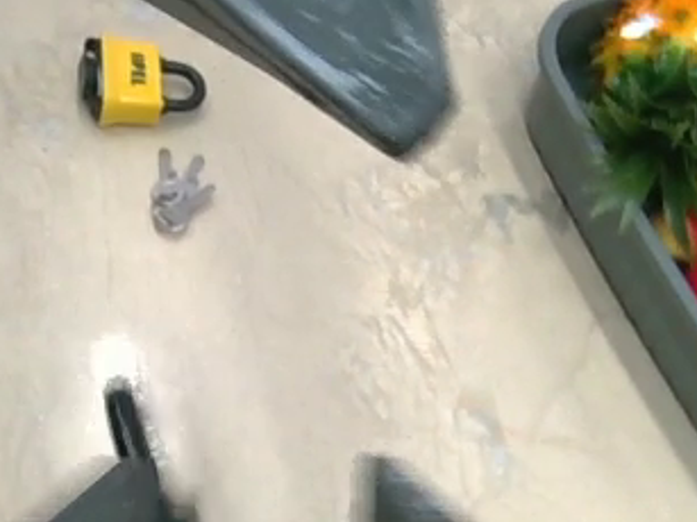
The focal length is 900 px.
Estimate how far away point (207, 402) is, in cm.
44.9
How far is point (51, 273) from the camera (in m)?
0.464
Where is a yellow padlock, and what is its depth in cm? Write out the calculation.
Position in the image: (121, 71)
Edge pixels: (80, 81), (203, 81)
Apparent span = 203 − 80 = 123 px
True span ≈ 7.0 cm
Depth = focal length × true span / apparent span = 900 × 7.0 / 123 = 51.2 cm
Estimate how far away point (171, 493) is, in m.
0.422
